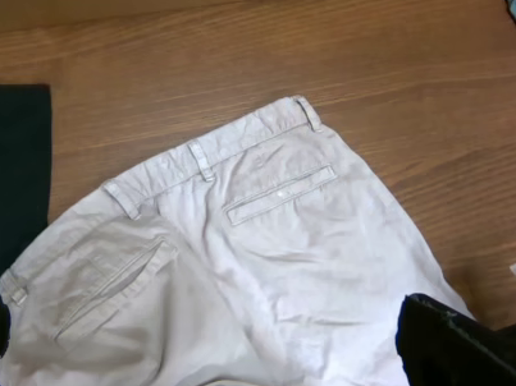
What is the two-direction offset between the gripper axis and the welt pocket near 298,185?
Right by 11.5 cm, down by 17.3 cm.
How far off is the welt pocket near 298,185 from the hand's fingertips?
41.8 cm.
